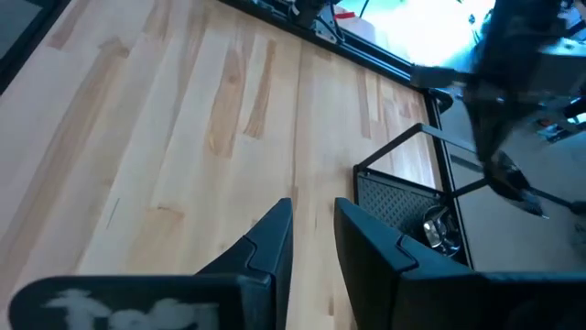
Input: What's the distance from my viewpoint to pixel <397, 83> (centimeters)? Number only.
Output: 72.6
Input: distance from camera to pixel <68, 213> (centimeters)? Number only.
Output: 32.1
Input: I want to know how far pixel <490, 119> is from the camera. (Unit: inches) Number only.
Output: 12.3
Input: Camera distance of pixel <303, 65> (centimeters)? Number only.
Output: 60.0
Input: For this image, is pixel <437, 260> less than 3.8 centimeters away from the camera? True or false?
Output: False
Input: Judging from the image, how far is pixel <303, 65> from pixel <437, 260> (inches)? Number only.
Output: 22.8
